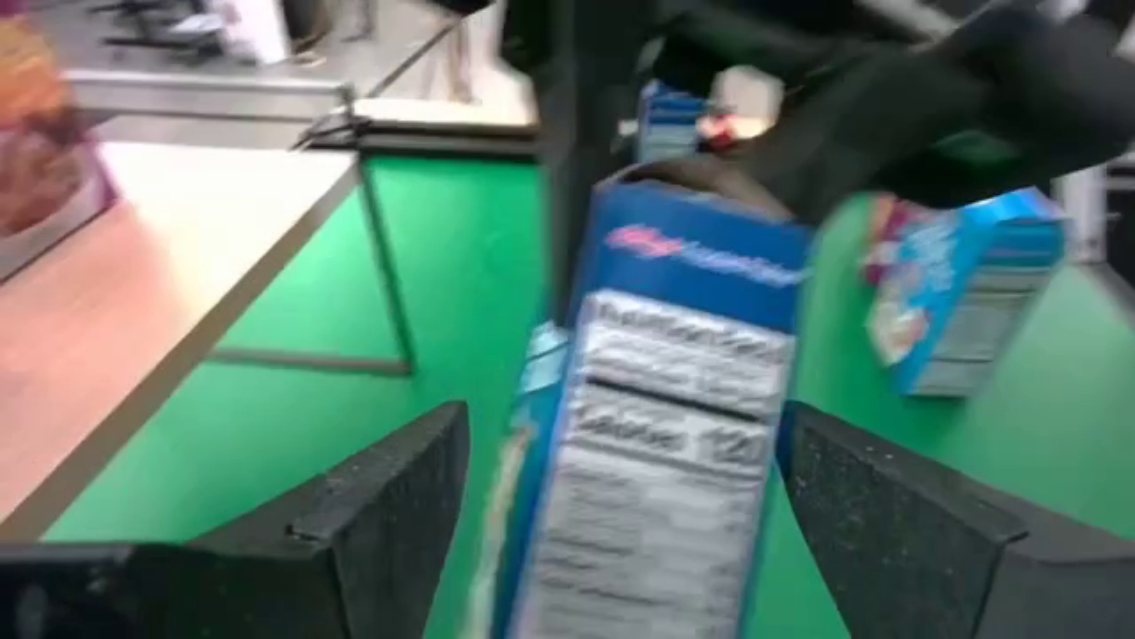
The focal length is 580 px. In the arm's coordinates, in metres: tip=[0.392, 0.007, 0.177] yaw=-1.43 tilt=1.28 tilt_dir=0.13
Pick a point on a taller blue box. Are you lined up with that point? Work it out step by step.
Taller blue box: at (648, 469)
Going straight down, the gripper lands at: (625, 425)
Error right in the image ≈ 0.001 m
Error up in the image ≈ -0.018 m
Image right, in the arm's axes = (cos(yaw), sin(yaw)) = (cos(-1.43), sin(-1.43)) = (0.140, -0.990)
Image up, in the arm's axes = (-sin(yaw), cos(yaw)) = (0.990, 0.140)
Move = error right × image right + error up × image up = 0.001 × (0.140, -0.990) + (-0.018) × (0.990, 0.140) = (-0.018, -0.004) m
New position = tip + move = (0.392, 0.007) + (-0.018, -0.004) = (0.374, 0.003) m
Distance to move = √((-0.018)² + (-0.004)²) = 0.018 m
Lined up (within 0.02 m)? 0.018 < 0.02, so yes
